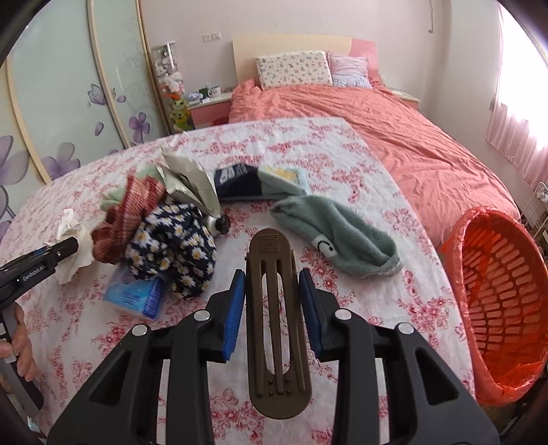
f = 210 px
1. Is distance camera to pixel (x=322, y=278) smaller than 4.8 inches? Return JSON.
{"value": false}
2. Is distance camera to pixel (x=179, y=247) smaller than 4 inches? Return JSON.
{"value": false}
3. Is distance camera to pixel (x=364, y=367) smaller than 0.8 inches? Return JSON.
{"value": false}
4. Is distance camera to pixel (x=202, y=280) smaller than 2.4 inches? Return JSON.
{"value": false}
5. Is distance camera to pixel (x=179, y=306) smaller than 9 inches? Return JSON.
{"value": true}
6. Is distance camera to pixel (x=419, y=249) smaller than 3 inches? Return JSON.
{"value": false}
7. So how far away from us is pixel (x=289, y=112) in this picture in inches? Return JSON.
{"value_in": 44.3}
